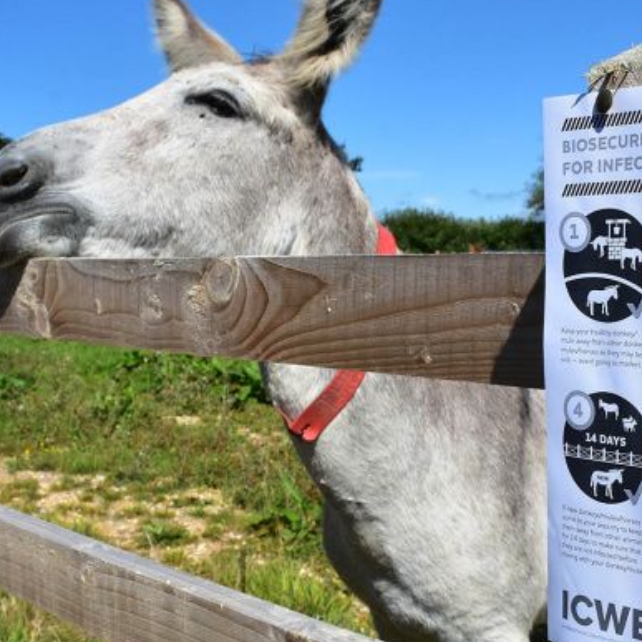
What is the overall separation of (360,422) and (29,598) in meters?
0.98

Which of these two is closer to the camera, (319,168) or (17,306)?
(17,306)

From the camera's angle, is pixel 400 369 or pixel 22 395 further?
pixel 22 395

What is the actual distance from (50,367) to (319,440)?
8821 mm

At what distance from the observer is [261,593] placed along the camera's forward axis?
3885 millimetres

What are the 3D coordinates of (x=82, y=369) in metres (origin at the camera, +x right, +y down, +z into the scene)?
(-3.08, 0.62, 10.33)

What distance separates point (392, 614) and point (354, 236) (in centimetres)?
118

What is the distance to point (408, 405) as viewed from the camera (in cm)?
231

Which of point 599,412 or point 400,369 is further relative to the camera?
point 400,369

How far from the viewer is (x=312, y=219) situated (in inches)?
99.3

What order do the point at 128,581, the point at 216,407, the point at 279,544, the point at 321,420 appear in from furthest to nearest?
1. the point at 216,407
2. the point at 279,544
3. the point at 321,420
4. the point at 128,581

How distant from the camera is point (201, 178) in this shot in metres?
2.45

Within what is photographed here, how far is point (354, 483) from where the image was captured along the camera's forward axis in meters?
2.25

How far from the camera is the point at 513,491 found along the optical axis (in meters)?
2.44

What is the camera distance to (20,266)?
2015 mm

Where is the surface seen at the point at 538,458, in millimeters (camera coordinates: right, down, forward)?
(704, 446, 2570)

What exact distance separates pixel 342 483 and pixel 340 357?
1.10 m

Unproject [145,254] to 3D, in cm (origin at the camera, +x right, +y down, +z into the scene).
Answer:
(-51, -19, 232)

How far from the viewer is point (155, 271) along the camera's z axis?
5.12 ft

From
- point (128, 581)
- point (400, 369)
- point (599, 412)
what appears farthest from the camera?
point (128, 581)

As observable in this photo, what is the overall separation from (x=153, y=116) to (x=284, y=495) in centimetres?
385

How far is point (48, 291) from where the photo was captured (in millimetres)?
1859

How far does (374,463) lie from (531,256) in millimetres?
1357
